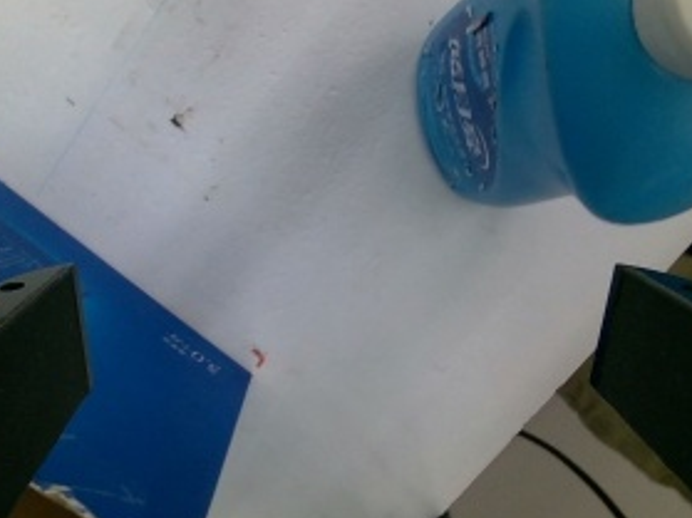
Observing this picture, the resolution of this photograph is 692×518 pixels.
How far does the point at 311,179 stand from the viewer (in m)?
0.29

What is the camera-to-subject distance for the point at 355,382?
1.009 ft

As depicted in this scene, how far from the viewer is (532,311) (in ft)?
1.01

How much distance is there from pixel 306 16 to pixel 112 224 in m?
0.15

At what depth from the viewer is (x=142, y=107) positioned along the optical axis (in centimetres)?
27.6

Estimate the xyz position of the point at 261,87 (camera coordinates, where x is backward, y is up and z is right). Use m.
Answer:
(-0.279, 0.089, -0.044)

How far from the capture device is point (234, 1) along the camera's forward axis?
0.890 ft

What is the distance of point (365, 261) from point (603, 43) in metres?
0.19

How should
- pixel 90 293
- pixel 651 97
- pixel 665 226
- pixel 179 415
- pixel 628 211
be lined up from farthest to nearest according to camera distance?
1. pixel 665 226
2. pixel 90 293
3. pixel 179 415
4. pixel 628 211
5. pixel 651 97

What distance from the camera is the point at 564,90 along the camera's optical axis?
0.433ft

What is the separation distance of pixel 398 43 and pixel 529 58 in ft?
0.48

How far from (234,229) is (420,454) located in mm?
170

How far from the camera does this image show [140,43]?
10.67 inches

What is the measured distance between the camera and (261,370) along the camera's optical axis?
303mm

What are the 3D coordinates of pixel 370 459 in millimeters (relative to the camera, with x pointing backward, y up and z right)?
(-316, -118, 14)

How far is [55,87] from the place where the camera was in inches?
10.69

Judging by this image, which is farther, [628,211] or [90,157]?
[90,157]

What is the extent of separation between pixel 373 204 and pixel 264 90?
8.3 centimetres

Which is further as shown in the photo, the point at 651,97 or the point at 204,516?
the point at 204,516

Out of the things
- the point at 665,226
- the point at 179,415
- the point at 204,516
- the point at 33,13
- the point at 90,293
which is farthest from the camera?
the point at 665,226

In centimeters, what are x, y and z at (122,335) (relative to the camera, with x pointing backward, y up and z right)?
(-23.3, -3.5, -10.1)

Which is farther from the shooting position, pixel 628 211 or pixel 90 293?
pixel 90 293

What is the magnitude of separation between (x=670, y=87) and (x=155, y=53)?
236mm
